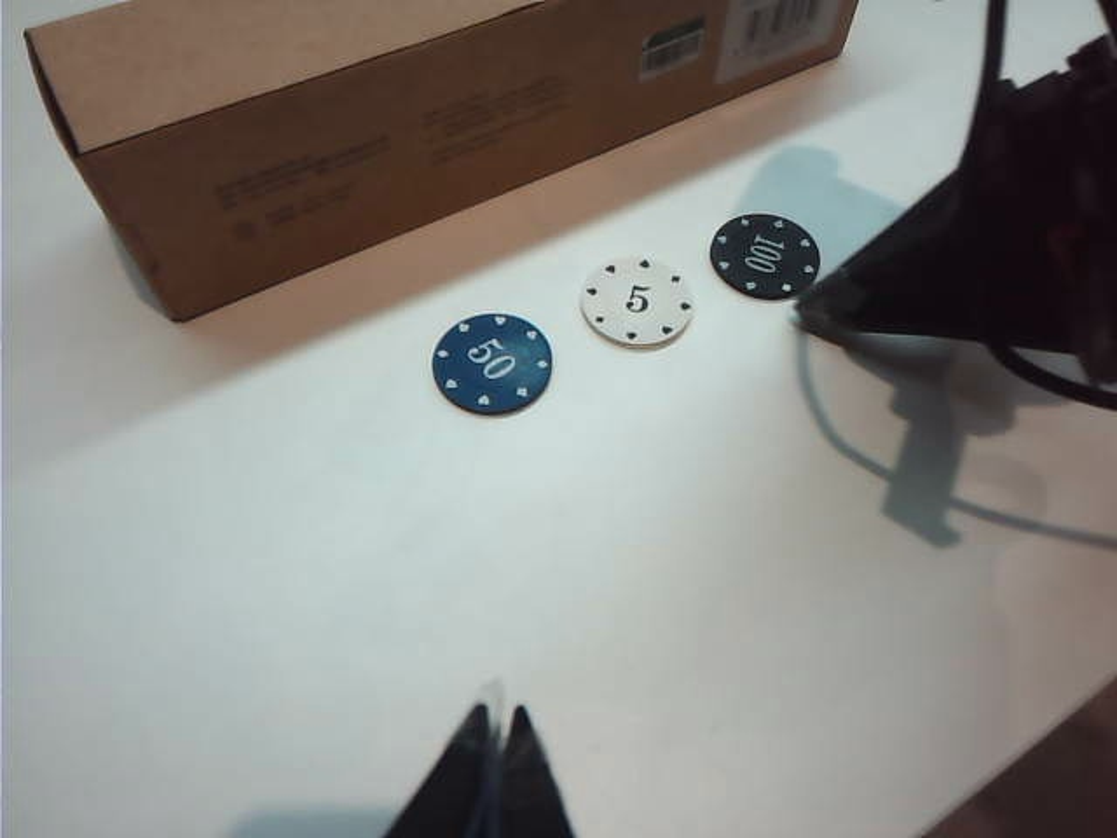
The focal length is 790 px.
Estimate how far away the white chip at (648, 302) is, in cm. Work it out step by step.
Physical size: about 3.7 cm
Opposite edges: (582, 302), (692, 302)
Apparent size = 692 - 582 = 110 px
Distance = focal length * physical size / apparent size = 790 * 3.7 / 110 = 26.6 cm
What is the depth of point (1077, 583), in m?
0.22
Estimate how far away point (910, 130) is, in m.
0.32
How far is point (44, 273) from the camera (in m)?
0.27
